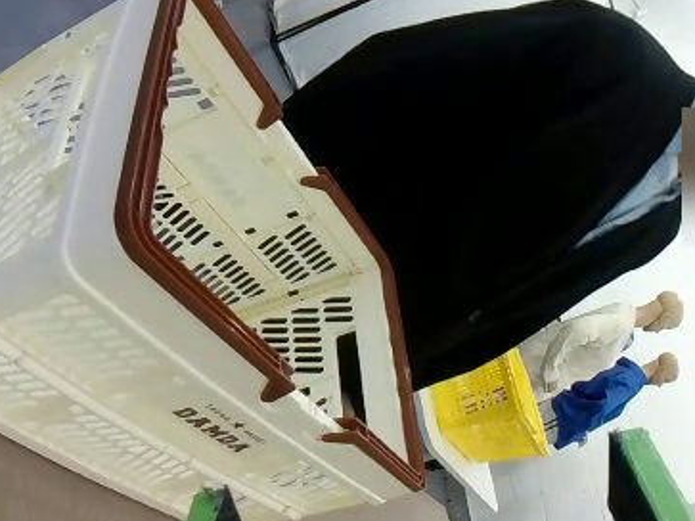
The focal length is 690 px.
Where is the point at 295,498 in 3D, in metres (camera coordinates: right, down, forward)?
(-0.044, 0.193, 0.538)

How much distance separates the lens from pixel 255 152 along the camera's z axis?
571 millimetres

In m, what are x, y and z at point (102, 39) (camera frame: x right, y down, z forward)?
(-0.167, -0.149, 0.432)

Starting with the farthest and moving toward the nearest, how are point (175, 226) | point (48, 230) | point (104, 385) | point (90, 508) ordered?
point (175, 226) → point (90, 508) → point (104, 385) → point (48, 230)

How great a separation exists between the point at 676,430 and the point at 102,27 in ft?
11.303

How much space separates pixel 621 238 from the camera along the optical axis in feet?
3.087

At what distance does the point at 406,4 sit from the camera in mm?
3367

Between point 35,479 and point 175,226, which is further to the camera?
point 175,226

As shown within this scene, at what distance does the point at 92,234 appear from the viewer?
29.9 centimetres

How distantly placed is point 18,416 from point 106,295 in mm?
149

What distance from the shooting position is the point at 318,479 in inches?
19.90

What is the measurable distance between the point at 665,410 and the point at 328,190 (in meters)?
3.197

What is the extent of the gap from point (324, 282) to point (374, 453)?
0.273 metres

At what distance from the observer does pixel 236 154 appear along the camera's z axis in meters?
0.570

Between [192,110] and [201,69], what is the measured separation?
4.2 cm

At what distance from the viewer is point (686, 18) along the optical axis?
415.3 cm

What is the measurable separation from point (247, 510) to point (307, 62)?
3.256m

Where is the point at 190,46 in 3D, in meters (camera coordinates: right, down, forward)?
(-0.115, -0.155, 0.478)

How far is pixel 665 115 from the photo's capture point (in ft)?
2.841

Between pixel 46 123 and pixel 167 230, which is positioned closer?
pixel 46 123

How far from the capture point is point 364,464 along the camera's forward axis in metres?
0.486

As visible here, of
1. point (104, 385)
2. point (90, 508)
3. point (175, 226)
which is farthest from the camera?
point (175, 226)

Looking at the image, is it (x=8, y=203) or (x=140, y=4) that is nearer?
(x=8, y=203)
